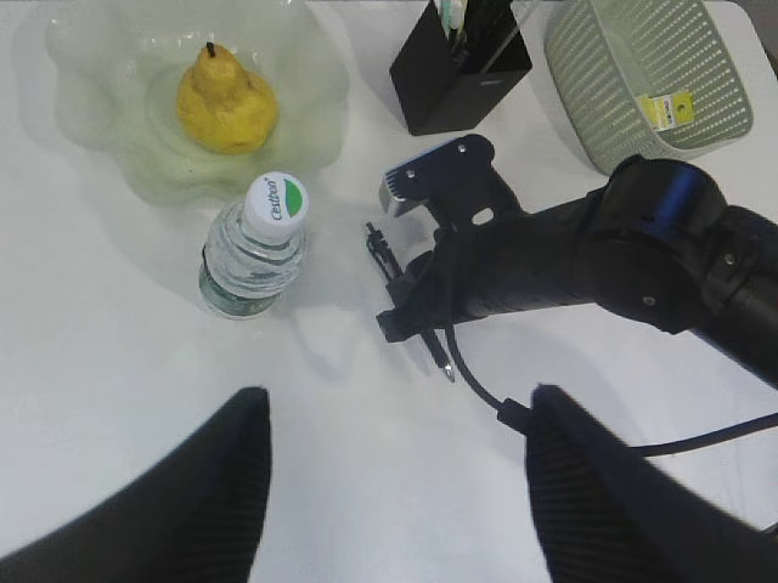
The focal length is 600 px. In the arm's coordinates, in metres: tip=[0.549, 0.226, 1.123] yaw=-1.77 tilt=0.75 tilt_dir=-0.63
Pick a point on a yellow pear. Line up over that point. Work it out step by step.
Yellow pear: at (225, 108)
Going straight down, the gripper lands at: (218, 445)
Offset right in the image ≈ -0.022 m
Offset up in the image ≈ 0.237 m
Image right, in the arm's axes = (cos(yaw), sin(yaw)) = (cos(-1.77), sin(-1.77)) = (-0.198, -0.980)
Image up, in the arm's axes = (-sin(yaw), cos(yaw)) = (0.980, -0.198)
Move = offset right · image right + offset up · image up = -0.022 · (-0.198, -0.980) + 0.237 · (0.980, -0.198) = (0.237, -0.025) m
Goal = tip + move = (0.549, 0.226) + (0.237, -0.025) = (0.786, 0.201) m
Distance to move = √(0.237² + (-0.025)²) = 0.238 m
Lined up before the move (within 0.02 m)? 0.238 ≥ 0.02, so no
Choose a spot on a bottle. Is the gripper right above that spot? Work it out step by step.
Bottle: at (255, 245)
Going straight down, the gripper lands at: (218, 445)
Offset right in the image ≈ -0.004 m
Offset up in the image ≈ 0.104 m
Image right, in the arm's axes = (cos(yaw), sin(yaw)) = (cos(-1.77), sin(-1.77)) = (-0.198, -0.980)
Image up, in the arm's axes = (-sin(yaw), cos(yaw)) = (0.980, -0.198)
Move = offset right · image right + offset up · image up = -0.004 · (-0.198, -0.980) + 0.104 · (0.980, -0.198) = (0.103, -0.017) m
Goal = tip + move = (0.549, 0.226) + (0.103, -0.017) = (0.652, 0.209) m
Distance to move = √(0.103² + (-0.017)²) = 0.104 m
Lined up (within 0.02 m)? 0.104 ≥ 0.02, so no
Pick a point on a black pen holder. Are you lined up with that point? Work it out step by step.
Black pen holder: at (444, 97)
Going straight down, the gripper lands at: (218, 445)
Offset right in the image ≈ 0.153 m
Offset up in the image ≈ 0.284 m
Image right, in the arm's axes = (cos(yaw), sin(yaw)) = (cos(-1.77), sin(-1.77)) = (-0.198, -0.980)
Image up, in the arm's axes = (-sin(yaw), cos(yaw)) = (0.980, -0.198)
Move = offset right · image right + offset up · image up = 0.153 · (-0.198, -0.980) + 0.284 · (0.980, -0.198) = (0.248, -0.206) m
Goal = tip + move = (0.549, 0.226) + (0.248, -0.206) = (0.797, 0.020) m
Distance to move = √(0.248² + (-0.206)²) = 0.322 m
Lined up (within 0.02 m)? 0.322 ≥ 0.02, so no
